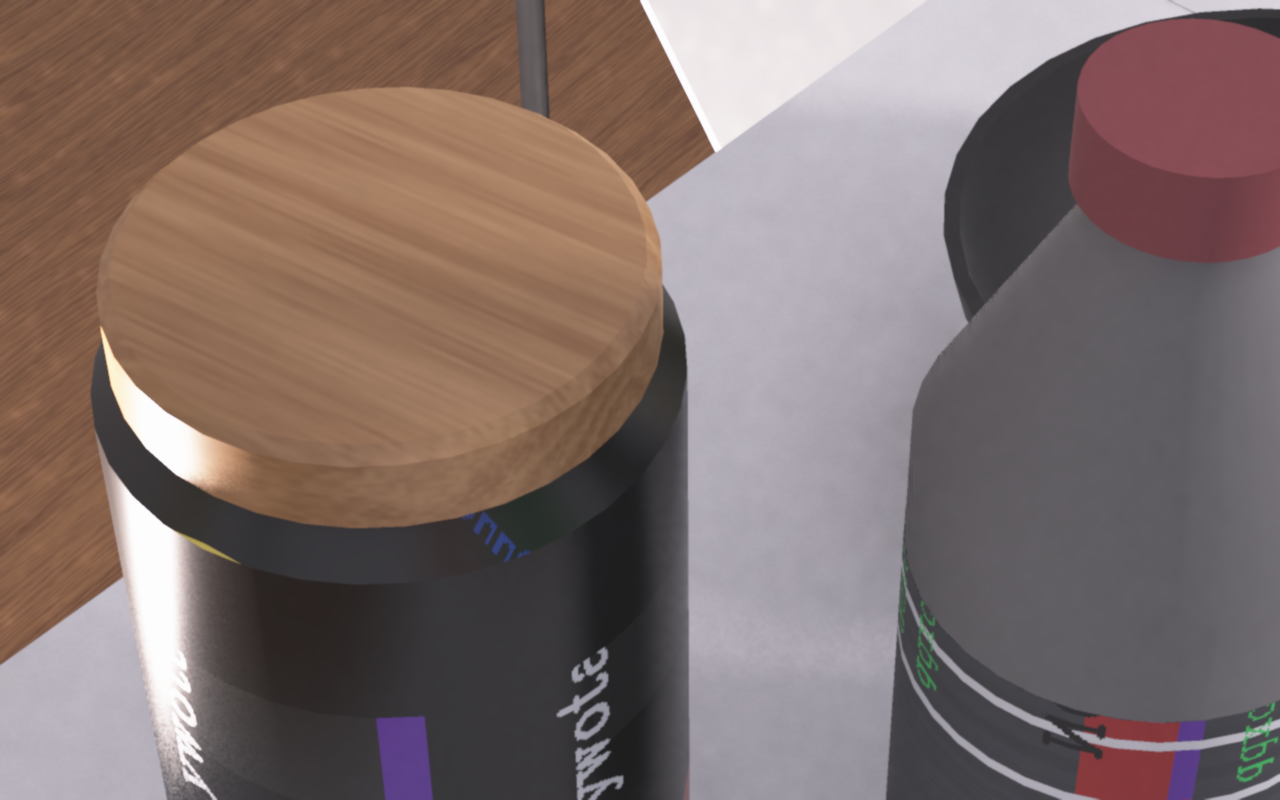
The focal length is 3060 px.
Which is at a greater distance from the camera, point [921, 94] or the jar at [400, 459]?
point [921, 94]
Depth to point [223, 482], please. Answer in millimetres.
about 388 mm
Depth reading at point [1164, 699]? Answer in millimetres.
about 388 mm
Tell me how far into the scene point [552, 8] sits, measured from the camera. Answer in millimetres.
about 2920 mm
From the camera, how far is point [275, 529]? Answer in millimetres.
about 391 mm
